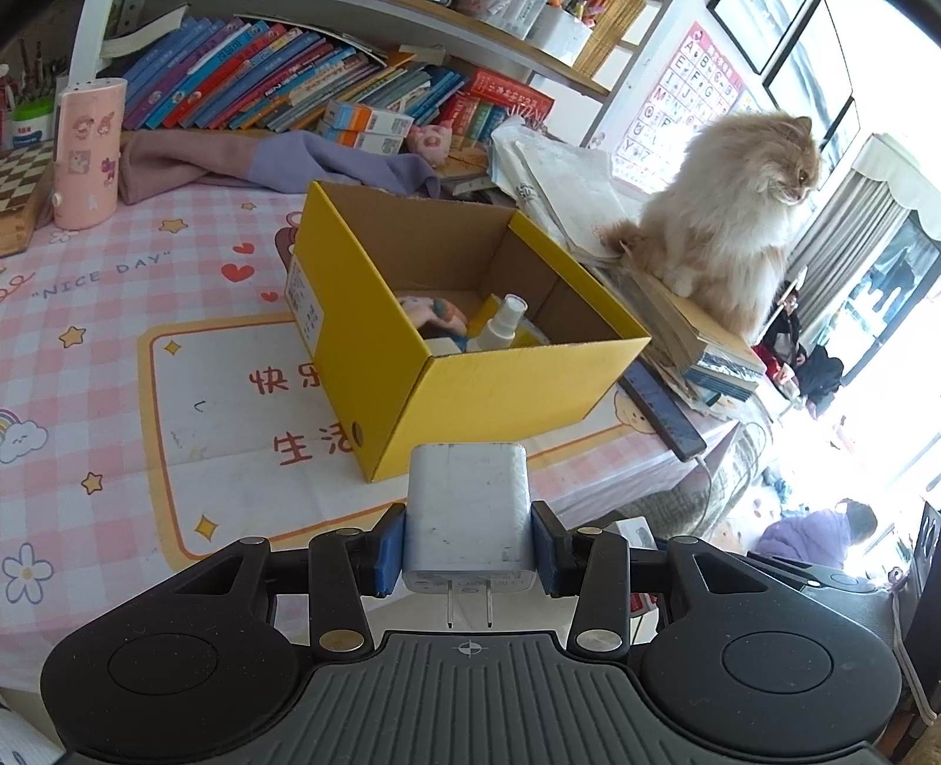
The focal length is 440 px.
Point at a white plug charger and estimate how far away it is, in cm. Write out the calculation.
Pixel: (468, 506)
Edge pixels: (467, 443), (469, 593)
Apparent size = sqrt((469 - 467)^2 + (593 - 443)^2) = 150 px
Real size: about 4.8 cm
Depth = focal length * real size / apparent size = 440 * 4.8 / 150 = 14.1 cm
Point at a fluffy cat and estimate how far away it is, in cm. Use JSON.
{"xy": [730, 218], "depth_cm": 45.6}
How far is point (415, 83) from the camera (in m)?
0.62
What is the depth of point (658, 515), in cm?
87.0
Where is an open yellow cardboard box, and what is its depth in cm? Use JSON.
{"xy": [500, 395], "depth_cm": 28.6}
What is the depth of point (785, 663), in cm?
4.5
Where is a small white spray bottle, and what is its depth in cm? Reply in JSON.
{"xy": [500, 327], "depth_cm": 29.3}
